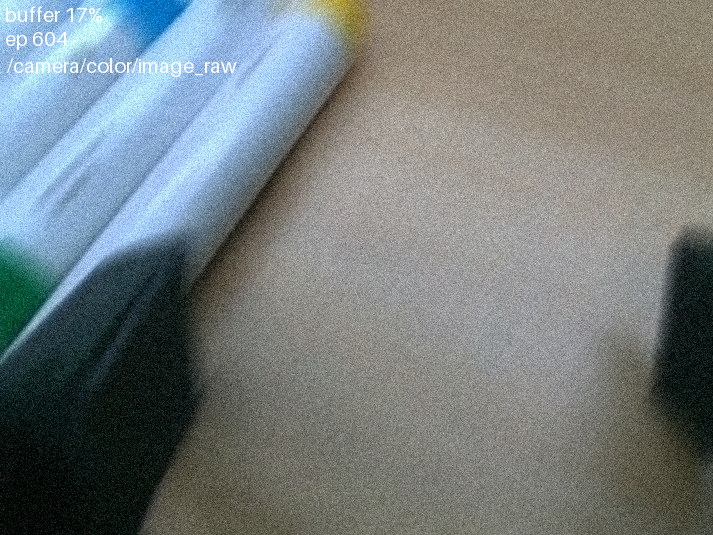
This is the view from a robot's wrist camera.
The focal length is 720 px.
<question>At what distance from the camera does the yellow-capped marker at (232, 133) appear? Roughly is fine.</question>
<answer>11 centimeters</answer>
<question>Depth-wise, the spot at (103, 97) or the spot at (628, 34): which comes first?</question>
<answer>the spot at (103, 97)</answer>
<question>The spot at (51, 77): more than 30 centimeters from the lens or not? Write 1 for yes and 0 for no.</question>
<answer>0</answer>
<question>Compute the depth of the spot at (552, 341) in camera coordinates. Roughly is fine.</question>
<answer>11 centimeters</answer>
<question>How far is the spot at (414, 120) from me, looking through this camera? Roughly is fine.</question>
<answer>13 centimeters</answer>
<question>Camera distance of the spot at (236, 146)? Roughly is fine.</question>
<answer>11 centimeters</answer>
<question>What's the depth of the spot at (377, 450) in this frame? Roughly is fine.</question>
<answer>10 centimeters</answer>
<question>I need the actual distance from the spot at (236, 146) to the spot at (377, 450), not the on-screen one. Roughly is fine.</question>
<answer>5 centimeters</answer>
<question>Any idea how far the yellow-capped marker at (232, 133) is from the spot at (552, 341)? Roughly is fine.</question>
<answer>6 centimeters</answer>
